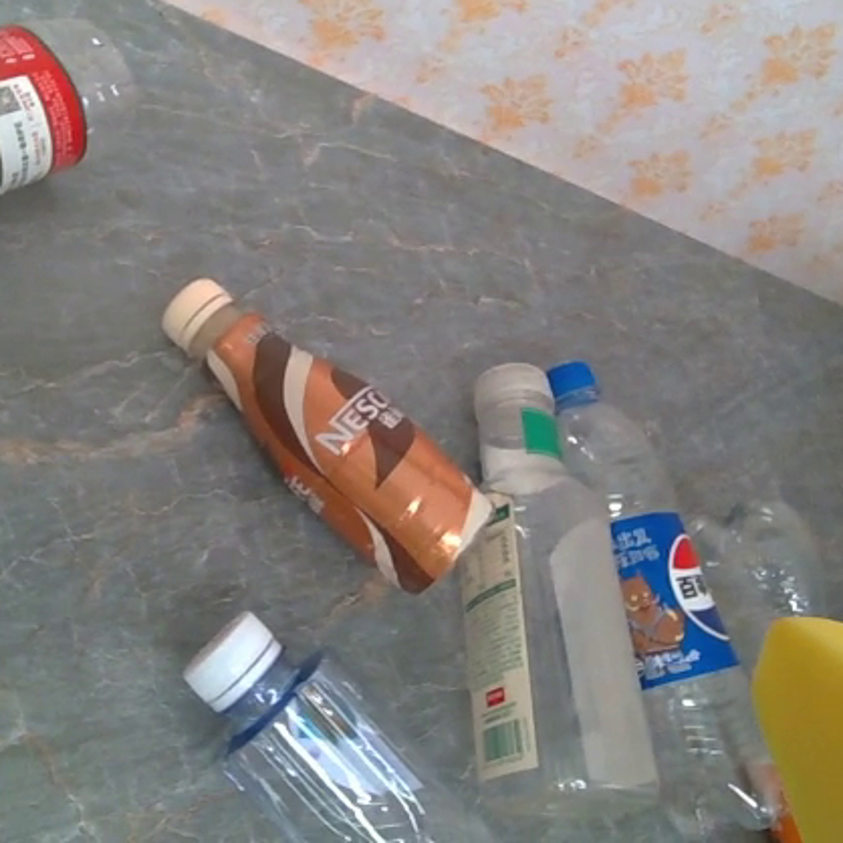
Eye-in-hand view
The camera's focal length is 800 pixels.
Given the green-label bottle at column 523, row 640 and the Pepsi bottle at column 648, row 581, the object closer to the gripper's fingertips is the green-label bottle.
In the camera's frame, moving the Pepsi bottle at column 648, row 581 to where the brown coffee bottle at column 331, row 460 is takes 5.9 inches left, 2.5 inches up and 2.1 inches back.
